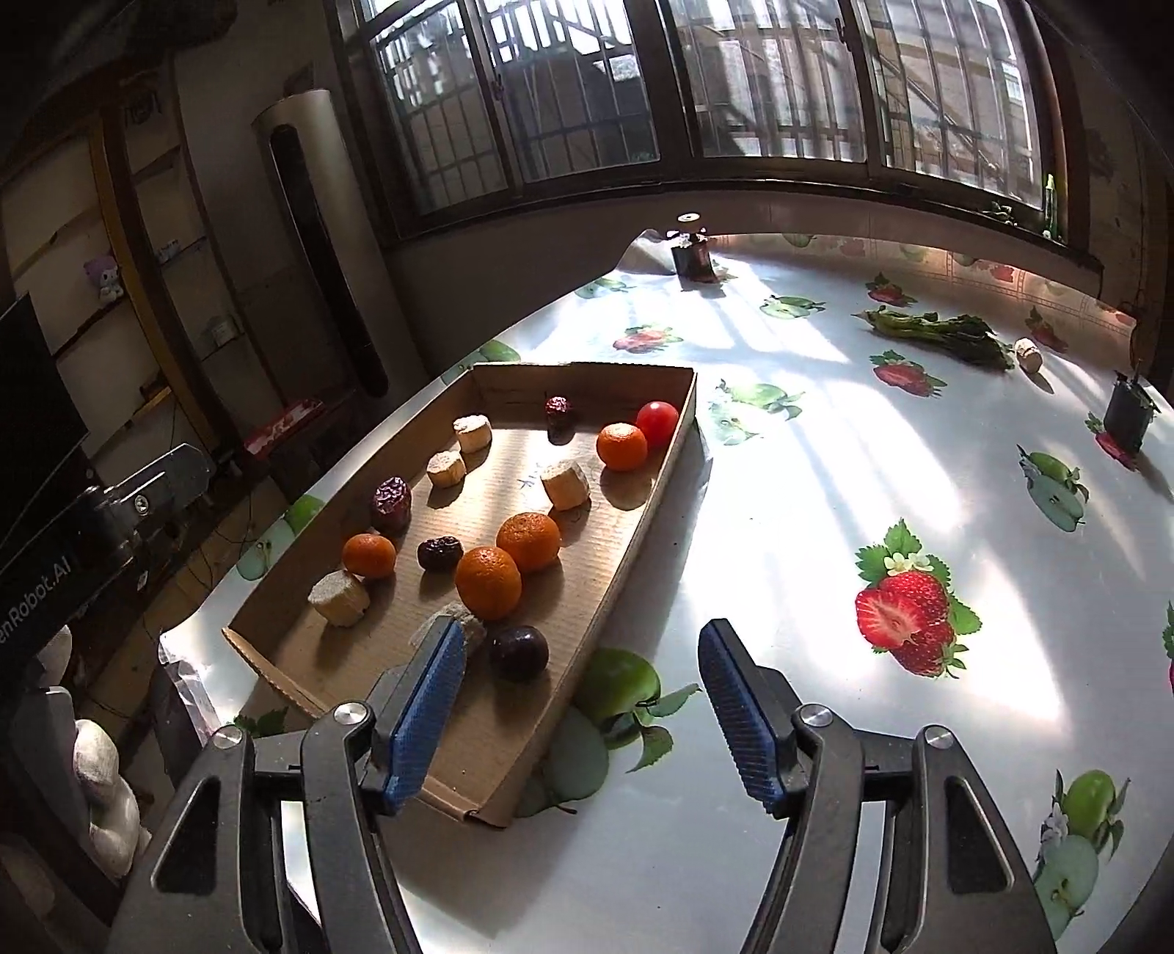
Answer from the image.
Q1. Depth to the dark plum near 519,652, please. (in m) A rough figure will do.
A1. 0.19 m

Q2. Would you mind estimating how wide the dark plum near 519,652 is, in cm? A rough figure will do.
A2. 3 cm

